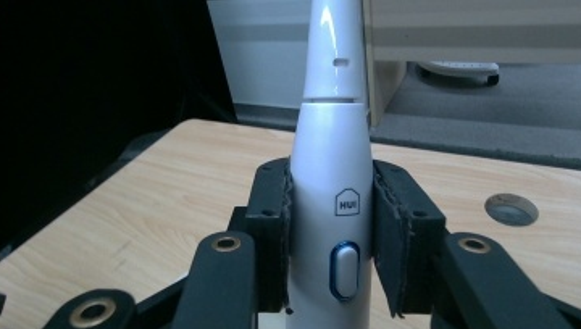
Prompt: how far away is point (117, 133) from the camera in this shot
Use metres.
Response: I'd estimate 1.183 metres.

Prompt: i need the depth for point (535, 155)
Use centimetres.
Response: About 121.4 centimetres from the camera.

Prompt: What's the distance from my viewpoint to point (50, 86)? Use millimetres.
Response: Approximately 980 millimetres.

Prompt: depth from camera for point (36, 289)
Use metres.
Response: About 0.401 metres.

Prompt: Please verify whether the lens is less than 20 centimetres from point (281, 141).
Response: no

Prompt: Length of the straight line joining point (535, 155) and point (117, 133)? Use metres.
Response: About 1.447 metres apart.

